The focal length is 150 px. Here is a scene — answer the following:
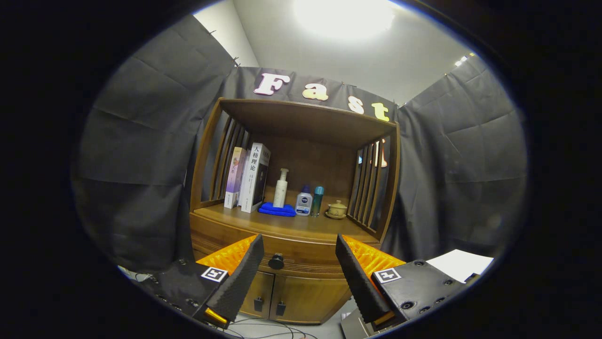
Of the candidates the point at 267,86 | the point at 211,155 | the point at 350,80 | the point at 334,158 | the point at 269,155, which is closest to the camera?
the point at 269,155

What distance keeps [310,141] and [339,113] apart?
34.0cm

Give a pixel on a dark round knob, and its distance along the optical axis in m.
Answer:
[276,261], 0.287 m

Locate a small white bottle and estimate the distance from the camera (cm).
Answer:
[304,201], 59.4 cm

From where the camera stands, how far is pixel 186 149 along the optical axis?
762 millimetres

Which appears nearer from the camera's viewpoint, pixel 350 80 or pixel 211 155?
pixel 211 155

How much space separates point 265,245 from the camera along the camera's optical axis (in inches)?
12.88

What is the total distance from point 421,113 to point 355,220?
1365 millimetres

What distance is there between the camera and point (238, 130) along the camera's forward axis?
1.833 ft

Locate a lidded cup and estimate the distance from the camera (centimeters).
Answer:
(336, 209), 60.6 centimeters

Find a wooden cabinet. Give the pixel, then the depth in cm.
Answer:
(291, 230), 39.1 cm

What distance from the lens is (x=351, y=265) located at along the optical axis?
0.297ft

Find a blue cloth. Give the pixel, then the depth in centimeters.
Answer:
[282,211], 53.9 centimeters

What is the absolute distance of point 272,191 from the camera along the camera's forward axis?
697mm

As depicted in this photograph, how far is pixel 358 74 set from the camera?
134.6cm

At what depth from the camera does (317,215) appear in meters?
0.618

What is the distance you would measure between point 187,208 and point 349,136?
3.391 feet

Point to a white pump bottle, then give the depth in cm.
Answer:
[281,188], 60.1 cm

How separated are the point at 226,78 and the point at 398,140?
1.543 m

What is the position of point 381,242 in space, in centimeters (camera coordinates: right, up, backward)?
(20.8, -21.0, -34.6)

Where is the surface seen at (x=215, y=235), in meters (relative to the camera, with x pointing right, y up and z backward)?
(-0.232, -0.179, -0.324)

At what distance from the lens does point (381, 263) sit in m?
0.081

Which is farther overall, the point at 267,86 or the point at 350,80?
the point at 350,80
